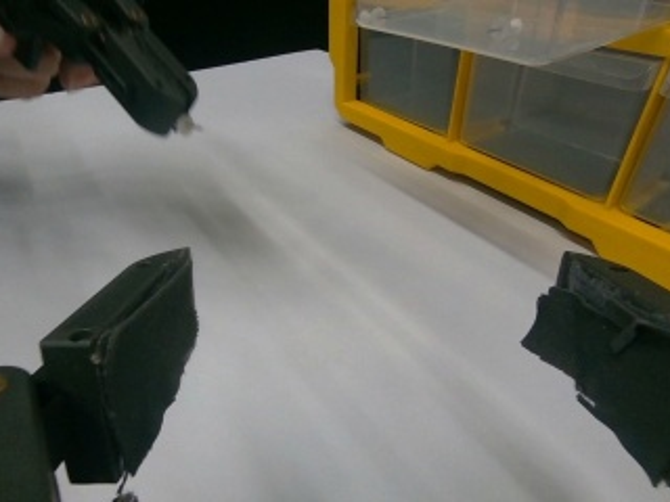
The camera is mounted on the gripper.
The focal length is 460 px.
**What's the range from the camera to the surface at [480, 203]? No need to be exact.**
32 cm.

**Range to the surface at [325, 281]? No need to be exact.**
25 cm.

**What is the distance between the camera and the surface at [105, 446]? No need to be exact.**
6 cm.

